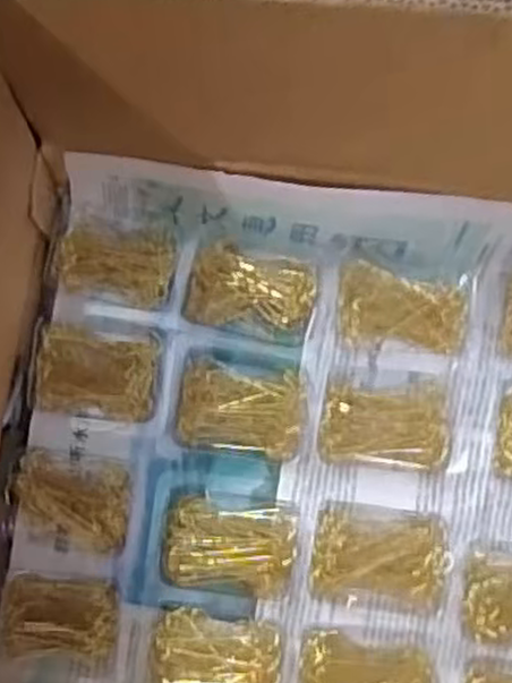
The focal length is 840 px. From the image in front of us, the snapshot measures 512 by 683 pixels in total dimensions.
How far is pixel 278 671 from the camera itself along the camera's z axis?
1.493ft

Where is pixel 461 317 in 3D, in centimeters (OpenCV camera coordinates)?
(11.3, -0.9, 50.2)

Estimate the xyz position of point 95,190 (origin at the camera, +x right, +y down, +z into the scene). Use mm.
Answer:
(-98, -87, 515)

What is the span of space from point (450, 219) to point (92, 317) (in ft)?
0.704

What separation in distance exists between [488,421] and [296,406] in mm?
115

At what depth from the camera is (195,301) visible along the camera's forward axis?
504 mm

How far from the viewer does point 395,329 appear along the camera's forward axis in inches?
19.96

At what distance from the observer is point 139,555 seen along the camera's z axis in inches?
18.69

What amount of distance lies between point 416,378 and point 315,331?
0.066 m

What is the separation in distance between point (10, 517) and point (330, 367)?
0.695 ft

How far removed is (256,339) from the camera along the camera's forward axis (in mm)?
511

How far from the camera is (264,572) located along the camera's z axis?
460 millimetres

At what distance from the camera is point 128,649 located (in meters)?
0.468

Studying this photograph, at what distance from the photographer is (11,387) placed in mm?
484

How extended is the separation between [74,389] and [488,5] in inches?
11.23

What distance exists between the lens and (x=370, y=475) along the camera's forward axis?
1.685 ft

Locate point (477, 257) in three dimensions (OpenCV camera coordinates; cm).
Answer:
(12.5, -4.3, 52.3)

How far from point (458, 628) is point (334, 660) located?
7.8 cm
